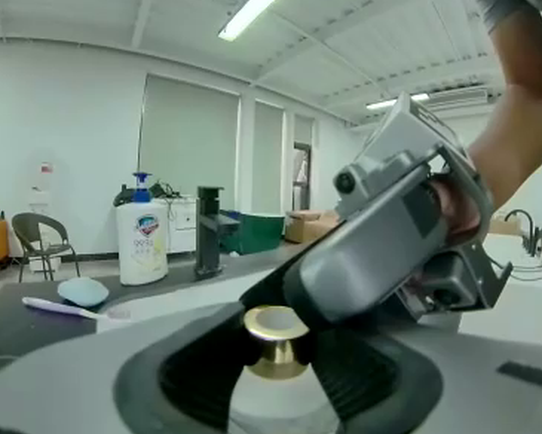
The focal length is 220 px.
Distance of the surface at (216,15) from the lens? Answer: 6.6 ft.
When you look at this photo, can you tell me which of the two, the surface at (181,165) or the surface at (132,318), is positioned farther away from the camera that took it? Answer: The surface at (181,165).
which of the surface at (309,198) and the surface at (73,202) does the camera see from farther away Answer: The surface at (309,198).
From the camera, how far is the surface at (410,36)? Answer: 7.2 ft.
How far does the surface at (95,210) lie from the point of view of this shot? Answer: 7.6 ft.
